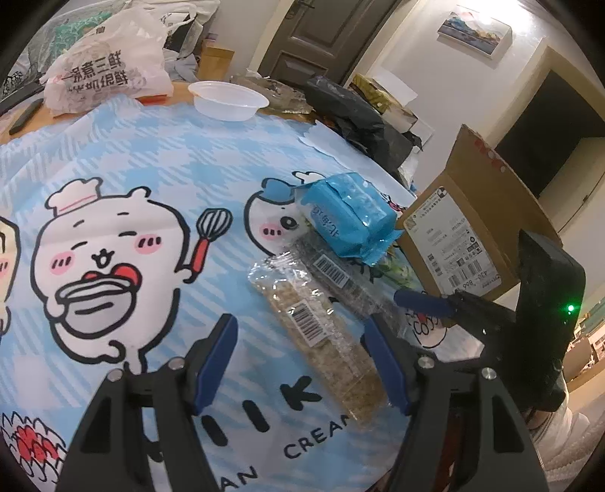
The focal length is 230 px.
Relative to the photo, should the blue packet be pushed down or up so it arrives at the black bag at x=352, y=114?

Up

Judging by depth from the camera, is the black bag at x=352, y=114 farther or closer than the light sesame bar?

Farther

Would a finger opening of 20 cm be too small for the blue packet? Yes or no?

No

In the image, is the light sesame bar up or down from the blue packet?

Down

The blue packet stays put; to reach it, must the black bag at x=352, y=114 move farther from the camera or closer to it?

Closer

